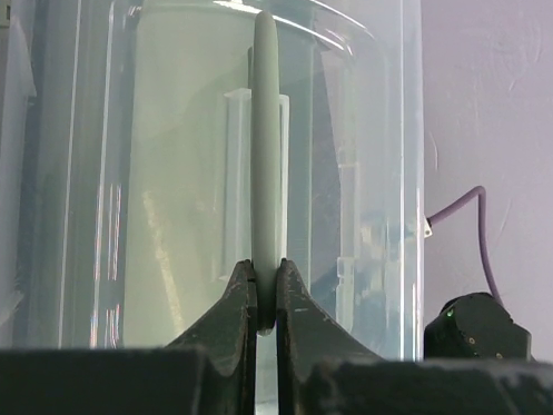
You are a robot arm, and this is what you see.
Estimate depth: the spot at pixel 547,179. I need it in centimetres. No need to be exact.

About 67 cm.

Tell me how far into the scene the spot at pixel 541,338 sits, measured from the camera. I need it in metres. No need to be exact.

About 0.74 m.

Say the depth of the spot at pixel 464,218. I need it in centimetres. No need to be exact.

About 75 cm.

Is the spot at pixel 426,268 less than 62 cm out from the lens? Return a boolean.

False

